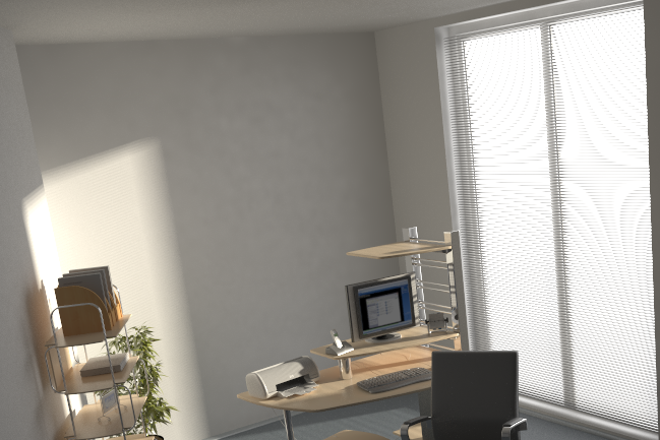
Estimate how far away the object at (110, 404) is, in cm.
496.7
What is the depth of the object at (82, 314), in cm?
477.2
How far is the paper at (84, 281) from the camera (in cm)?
478.6
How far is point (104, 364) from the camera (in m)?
4.995
